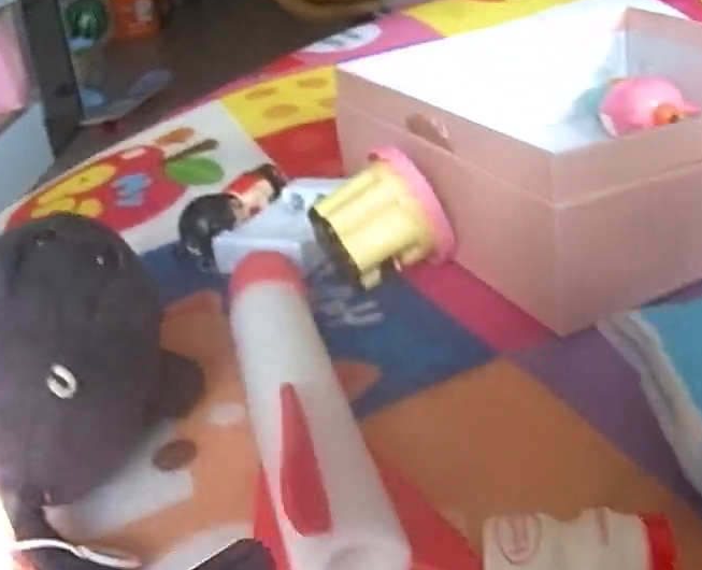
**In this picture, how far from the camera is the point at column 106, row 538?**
About 9.1 in.

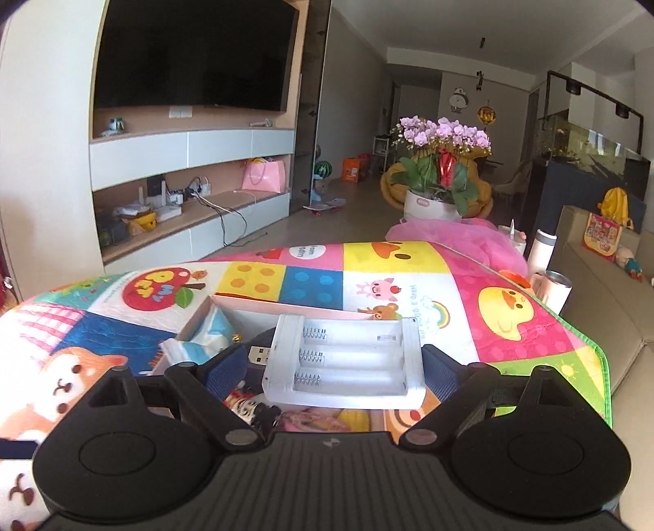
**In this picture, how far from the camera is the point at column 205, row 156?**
About 58.7 in.

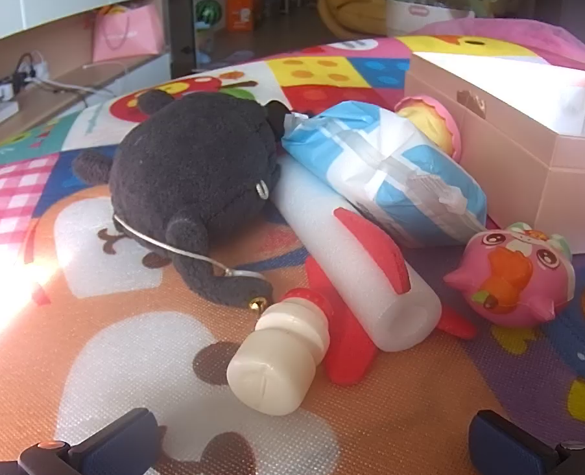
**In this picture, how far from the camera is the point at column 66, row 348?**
About 7.1 in.

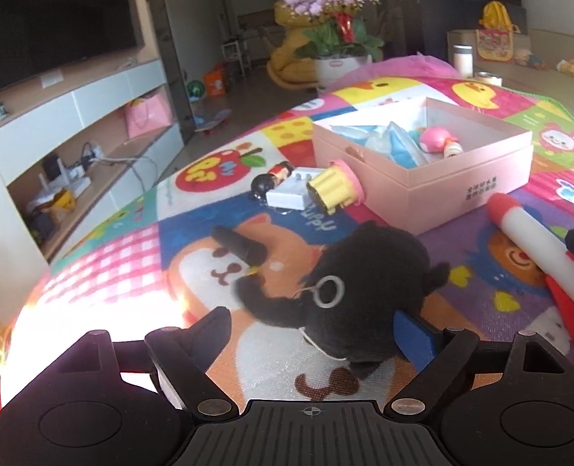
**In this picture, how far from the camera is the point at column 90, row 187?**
About 56.7 in.

